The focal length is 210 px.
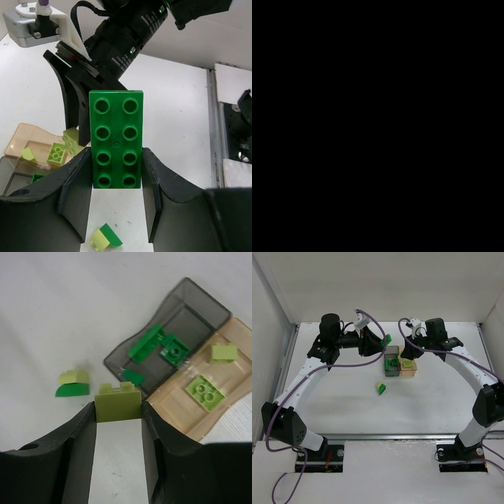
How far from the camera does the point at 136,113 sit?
0.397ft

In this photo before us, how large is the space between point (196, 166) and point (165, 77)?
317mm

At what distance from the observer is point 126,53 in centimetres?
25.3

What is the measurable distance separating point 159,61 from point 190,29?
0.14m

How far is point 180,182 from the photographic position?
84 mm

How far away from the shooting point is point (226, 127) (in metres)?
0.61

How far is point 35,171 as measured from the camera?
44.5 cm

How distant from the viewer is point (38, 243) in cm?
6.2

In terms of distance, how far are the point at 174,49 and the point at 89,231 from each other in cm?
65.1

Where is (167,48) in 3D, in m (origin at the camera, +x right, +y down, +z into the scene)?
(0.152, -0.280, 0.778)

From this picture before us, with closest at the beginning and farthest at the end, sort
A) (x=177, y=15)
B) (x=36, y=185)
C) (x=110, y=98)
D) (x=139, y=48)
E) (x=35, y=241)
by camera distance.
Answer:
(x=35, y=241), (x=36, y=185), (x=110, y=98), (x=177, y=15), (x=139, y=48)

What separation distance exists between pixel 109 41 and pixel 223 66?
2.154 ft

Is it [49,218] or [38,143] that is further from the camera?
[38,143]

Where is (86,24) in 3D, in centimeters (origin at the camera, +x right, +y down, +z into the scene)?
(-13.8, -36.0, 75.6)

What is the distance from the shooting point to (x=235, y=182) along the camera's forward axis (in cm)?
51.8

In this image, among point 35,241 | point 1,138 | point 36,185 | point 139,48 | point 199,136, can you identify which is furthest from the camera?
point 199,136

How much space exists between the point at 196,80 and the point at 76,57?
580 millimetres

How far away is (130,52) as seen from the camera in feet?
0.84

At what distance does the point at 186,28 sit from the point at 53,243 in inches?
30.11

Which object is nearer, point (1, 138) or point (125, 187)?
point (125, 187)

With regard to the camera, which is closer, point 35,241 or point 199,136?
point 35,241

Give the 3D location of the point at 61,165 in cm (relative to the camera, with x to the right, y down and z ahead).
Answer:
(-14.1, 8.6, 46.9)

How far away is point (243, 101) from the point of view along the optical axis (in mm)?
521
